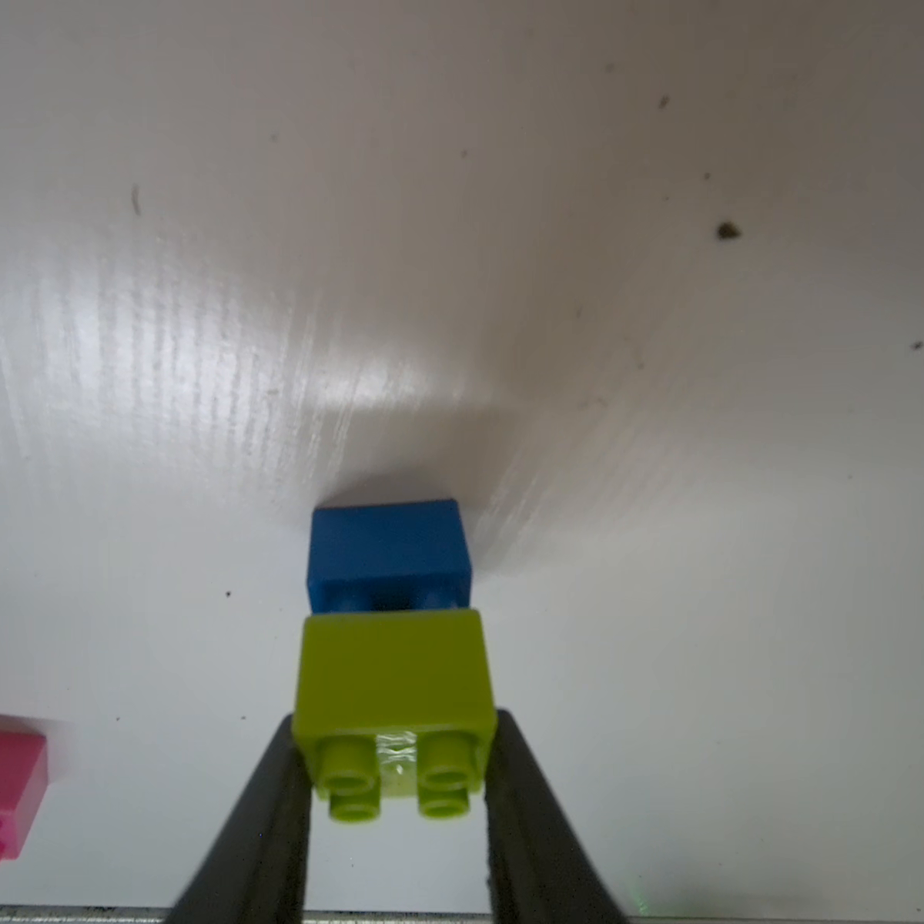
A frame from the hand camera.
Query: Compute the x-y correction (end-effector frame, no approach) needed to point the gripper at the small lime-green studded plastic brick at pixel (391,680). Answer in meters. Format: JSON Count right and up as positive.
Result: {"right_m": 0.000, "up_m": 0.020}
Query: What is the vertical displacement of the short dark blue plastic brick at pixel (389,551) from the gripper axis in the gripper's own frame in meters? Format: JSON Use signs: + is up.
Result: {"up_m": 0.025}
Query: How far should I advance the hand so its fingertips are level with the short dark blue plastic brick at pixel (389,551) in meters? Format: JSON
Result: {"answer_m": 0.022}
